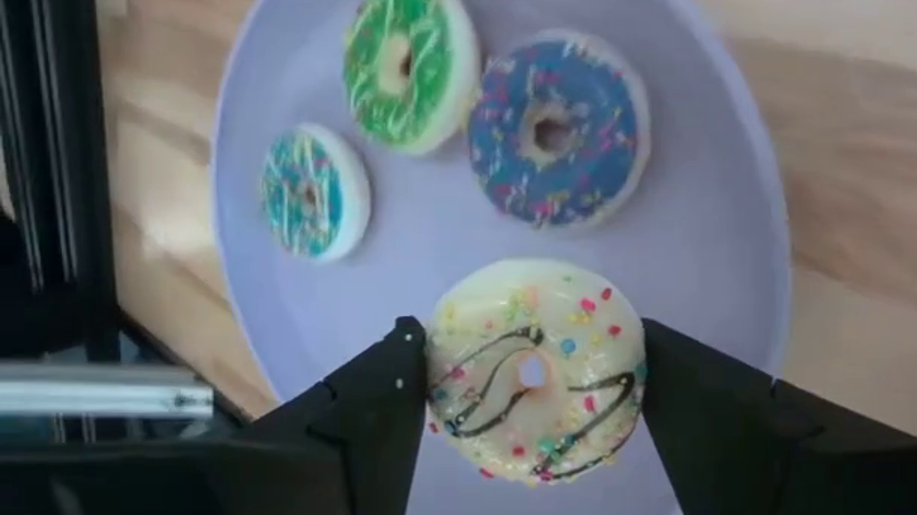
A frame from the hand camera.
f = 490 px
(1) In the wrist camera image, does the gripper need to move up or down to point straight at the lavender plate near 690,249?
Solution: Up
(2) Distance from the end of the fingers to the tiny cream donut near 536,348, please. Answer in cm.
Solution: 1.7 cm
(3) Can you tell me the distance from the gripper's fingers to the blue donut near 557,86? Answer in cm.
Solution: 6.0 cm
(4) How far apart sideways are the gripper tips and the lavender plate near 690,249, and in what direction? Answer in cm.
Solution: Right by 3.9 cm
(5) Along the gripper's pointing direction, how far is the fingertip plane from the lavender plate near 690,249? Answer in cm.
Solution: 1.5 cm
